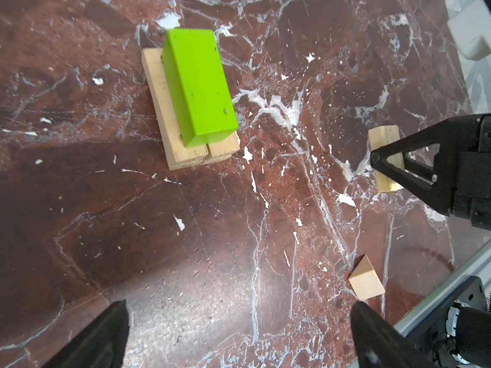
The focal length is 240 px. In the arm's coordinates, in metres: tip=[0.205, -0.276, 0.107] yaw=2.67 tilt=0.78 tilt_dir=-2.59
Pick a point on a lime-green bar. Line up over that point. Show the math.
Lime-green bar: at (197, 86)
Going straight down, the gripper lands at: (180, 275)
Offset right in the picture ≈ -0.009 m (measured parallel to the ground, though from here the point appears right of the landing spot)
Offset up in the picture ≈ 0.110 m
Picture right, in the arm's axes = (cos(yaw), sin(yaw)) = (cos(2.67), sin(2.67)) = (-0.891, 0.454)
Picture up, in the arm's axes = (-sin(yaw), cos(yaw)) = (-0.454, -0.891)
Move = offset right × picture right + offset up × picture up = -0.009 × (-0.891, 0.454) + 0.110 × (-0.454, -0.891) = (-0.042, -0.102) m
Goal = tip + move = (0.205, -0.276) + (-0.042, -0.102) = (0.163, -0.378) m
Distance to move = √((-0.042)² + (-0.102)²) = 0.110 m
Lined up to begin with (within 0.02 m)? 0.110 ≥ 0.02, so no
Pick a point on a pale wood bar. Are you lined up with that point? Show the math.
Pale wood bar: at (382, 139)
Going straight down, the gripper lands at: (180, 275)
Offset right in the picture ≈ 0.181 m
Offset up in the picture ≈ 0.112 m
Picture right, in the arm's axes = (cos(yaw), sin(yaw)) = (cos(2.67), sin(2.67)) = (-0.891, 0.454)
Picture up, in the arm's axes = (-sin(yaw), cos(yaw)) = (-0.454, -0.891)
Move = offset right × picture right + offset up × picture up = 0.181 × (-0.891, 0.454) + 0.112 × (-0.454, -0.891) = (-0.212, -0.018) m
Goal = tip + move = (0.205, -0.276) + (-0.212, -0.018) = (-0.007, -0.294) m
Distance to move = √((-0.212)² + (-0.018)²) = 0.213 m
Lined up (within 0.02 m)? 0.213 ≥ 0.02, so no
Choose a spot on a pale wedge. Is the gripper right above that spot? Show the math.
Pale wedge: at (365, 282)
Going straight down, the gripper lands at: (180, 275)
Offset right in the picture ≈ 0.197 m
Offset up in the picture ≈ -0.022 m
Picture right, in the arm's axes = (cos(yaw), sin(yaw)) = (cos(2.67), sin(2.67)) = (-0.891, 0.454)
Picture up, in the arm's axes = (-sin(yaw), cos(yaw)) = (-0.454, -0.891)
Move = offset right × picture right + offset up × picture up = 0.197 × (-0.891, 0.454) + (-0.022) × (-0.454, -0.891) = (-0.166, 0.109) m
Goal = tip + move = (0.205, -0.276) + (-0.166, 0.109) = (0.039, -0.167) m
Distance to move = √((-0.166)² + 0.109²) = 0.199 m
Lined up (within 0.02 m)? 0.199 ≥ 0.02, so no
